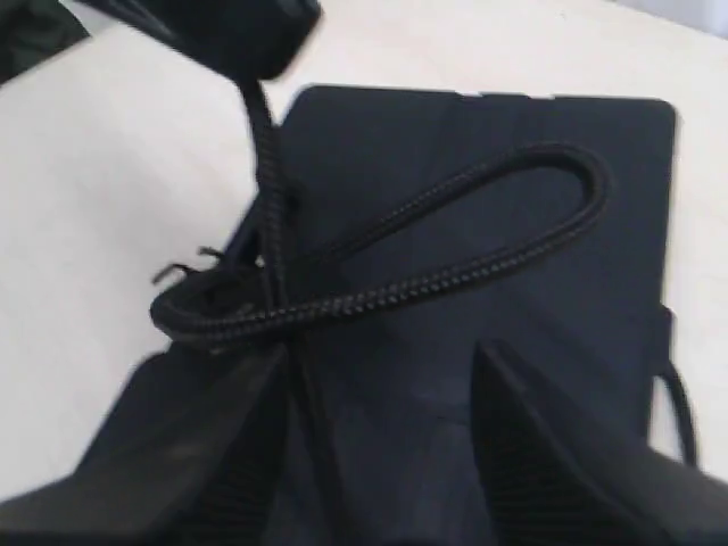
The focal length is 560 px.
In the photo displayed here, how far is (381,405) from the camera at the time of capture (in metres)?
0.218

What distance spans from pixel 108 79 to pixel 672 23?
1.604 ft

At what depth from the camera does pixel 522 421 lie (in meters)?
0.092

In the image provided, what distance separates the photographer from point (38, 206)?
1.432 feet

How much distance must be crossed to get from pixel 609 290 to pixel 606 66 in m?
0.251

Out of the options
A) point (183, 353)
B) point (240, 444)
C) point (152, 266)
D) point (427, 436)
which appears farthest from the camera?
point (152, 266)

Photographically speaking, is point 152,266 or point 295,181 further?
point 152,266

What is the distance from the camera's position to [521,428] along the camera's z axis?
0.093 meters

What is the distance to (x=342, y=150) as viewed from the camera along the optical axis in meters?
0.301

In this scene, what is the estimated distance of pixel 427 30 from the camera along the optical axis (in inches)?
19.22

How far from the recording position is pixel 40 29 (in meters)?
0.893

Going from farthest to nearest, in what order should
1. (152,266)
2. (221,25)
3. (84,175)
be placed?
(84,175)
(152,266)
(221,25)

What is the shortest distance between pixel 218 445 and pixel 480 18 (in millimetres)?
479

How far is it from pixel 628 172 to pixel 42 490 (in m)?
0.263

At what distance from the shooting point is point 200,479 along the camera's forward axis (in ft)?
0.223

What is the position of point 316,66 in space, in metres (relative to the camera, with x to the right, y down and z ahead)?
(-0.040, -0.159, 0.488)

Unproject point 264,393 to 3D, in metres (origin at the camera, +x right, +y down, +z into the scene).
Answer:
(-0.018, 0.026, 0.102)

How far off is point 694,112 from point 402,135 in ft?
0.688

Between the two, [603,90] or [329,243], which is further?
[603,90]

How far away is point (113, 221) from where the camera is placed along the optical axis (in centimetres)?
41.1

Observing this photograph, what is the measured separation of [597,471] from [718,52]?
0.435m

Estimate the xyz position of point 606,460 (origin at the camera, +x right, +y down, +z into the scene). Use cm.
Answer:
(3.1, 2.7, 7.1)

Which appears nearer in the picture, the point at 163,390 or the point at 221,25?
the point at 221,25
